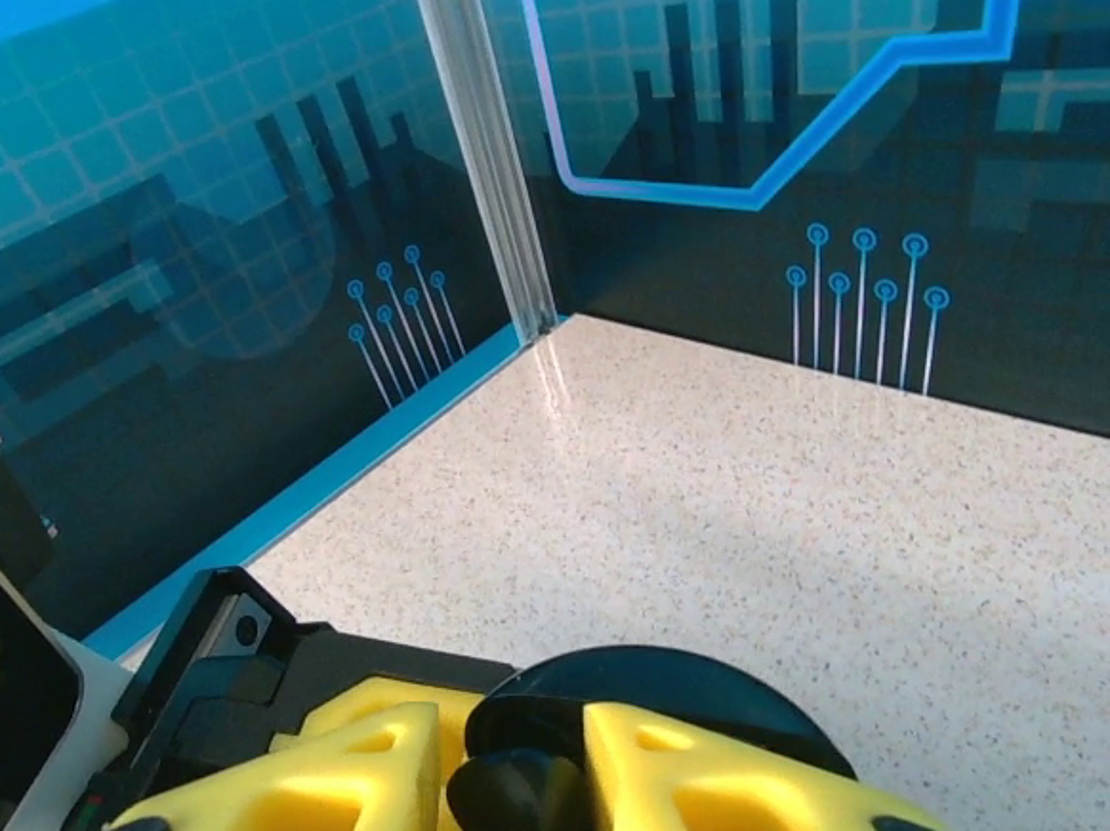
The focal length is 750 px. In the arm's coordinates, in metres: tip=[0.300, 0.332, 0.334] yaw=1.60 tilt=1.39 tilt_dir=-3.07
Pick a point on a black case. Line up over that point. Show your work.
Black case: at (653, 683)
Where the gripper would land: (513, 742)
Gap right in the image ≈ 0.018 m
Gap up in the image ≈ 0.003 m
Image right, in the arm's axes = (cos(yaw), sin(yaw)) = (cos(1.60), sin(1.60)) = (-0.029, 1.000)
Image up, in the arm's axes = (-sin(yaw), cos(yaw)) = (-1.000, -0.029)
Move = gap right × image right + gap up × image up = 0.018 × (-0.029, 1.000) + 0.003 × (-1.000, -0.029) = (-0.004, 0.018) m
Goal = tip + move = (0.300, 0.332) + (-0.004, 0.018) = (0.296, 0.350) m
Length of the move = √((-0.004)² + 0.018²) = 0.018 m
Lined up to begin with (within 0.02 m)? 0.018 < 0.02, so yes
